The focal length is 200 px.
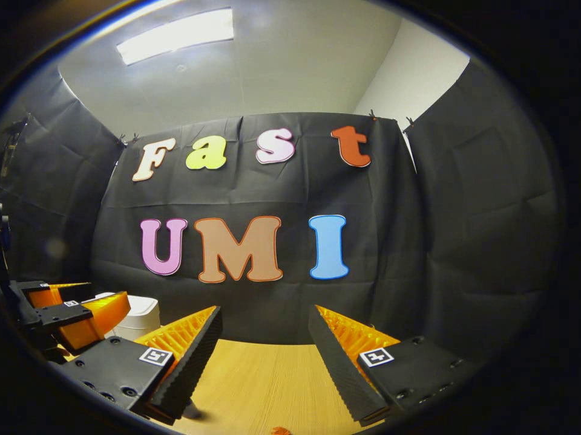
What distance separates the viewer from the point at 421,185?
860 mm

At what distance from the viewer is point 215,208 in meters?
0.833

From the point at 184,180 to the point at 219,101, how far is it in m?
1.517

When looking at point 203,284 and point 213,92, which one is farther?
point 213,92

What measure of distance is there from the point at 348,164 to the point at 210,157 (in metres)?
0.692

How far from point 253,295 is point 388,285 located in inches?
22.88

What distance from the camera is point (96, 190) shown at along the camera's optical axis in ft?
2.547

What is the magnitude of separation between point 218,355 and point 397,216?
3.299 feet

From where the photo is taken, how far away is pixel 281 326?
2.316 feet

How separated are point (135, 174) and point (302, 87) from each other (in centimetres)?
184.2

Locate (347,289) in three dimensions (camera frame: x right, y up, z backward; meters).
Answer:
(0.243, -0.324, -0.743)

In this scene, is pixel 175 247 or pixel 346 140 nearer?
pixel 175 247

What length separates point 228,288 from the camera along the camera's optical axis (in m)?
0.737

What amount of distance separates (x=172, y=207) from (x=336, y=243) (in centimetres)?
76.5

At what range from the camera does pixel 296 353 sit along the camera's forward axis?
0.609 meters

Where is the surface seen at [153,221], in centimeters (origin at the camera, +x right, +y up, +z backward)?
(-63.9, -0.5, -77.8)

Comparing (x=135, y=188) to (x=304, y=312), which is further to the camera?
(x=135, y=188)

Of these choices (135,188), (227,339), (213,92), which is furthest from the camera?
(213,92)

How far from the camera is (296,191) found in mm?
856

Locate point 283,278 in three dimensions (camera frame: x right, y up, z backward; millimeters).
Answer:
(-23, -270, -755)

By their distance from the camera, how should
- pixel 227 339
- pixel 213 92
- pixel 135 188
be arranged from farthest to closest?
pixel 213 92 > pixel 135 188 > pixel 227 339

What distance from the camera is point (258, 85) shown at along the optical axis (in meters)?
1.615

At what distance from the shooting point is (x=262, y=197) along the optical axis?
33.34 inches
